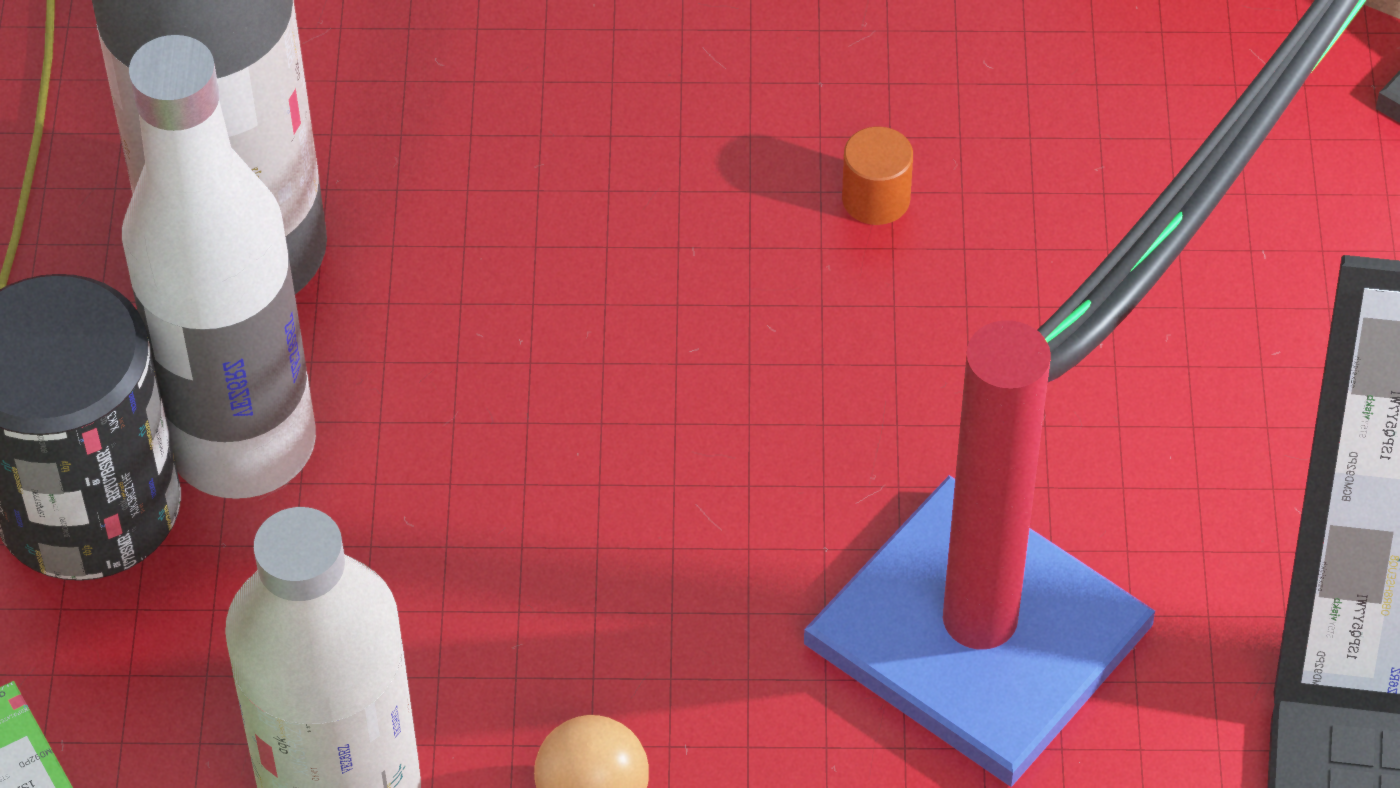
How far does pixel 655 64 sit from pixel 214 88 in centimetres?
33.5

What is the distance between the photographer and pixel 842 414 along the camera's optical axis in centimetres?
150.0

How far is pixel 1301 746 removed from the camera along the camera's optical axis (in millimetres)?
1397

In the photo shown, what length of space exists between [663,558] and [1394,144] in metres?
0.37

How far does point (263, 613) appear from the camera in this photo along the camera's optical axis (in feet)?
4.19

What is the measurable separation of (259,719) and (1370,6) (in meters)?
0.62

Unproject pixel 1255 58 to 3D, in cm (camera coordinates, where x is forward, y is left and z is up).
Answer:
(160.7, -24.1, 14.6)

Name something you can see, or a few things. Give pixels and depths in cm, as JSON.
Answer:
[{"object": "cylinder", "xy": [877, 175], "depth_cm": 153.1}, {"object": "can", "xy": [80, 431], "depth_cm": 137.2}]

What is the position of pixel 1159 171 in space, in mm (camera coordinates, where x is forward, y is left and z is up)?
(1571, -195, 95)

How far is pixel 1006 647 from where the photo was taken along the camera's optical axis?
1419 mm

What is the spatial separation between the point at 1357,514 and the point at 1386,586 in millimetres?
33

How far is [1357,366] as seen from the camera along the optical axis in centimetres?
133.4

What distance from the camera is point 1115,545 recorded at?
4.801ft

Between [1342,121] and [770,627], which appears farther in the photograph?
[1342,121]

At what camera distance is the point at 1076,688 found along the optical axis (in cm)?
140.8

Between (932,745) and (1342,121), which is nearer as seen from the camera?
(932,745)

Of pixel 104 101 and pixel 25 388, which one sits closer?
pixel 25 388

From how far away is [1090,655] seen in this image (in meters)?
1.42
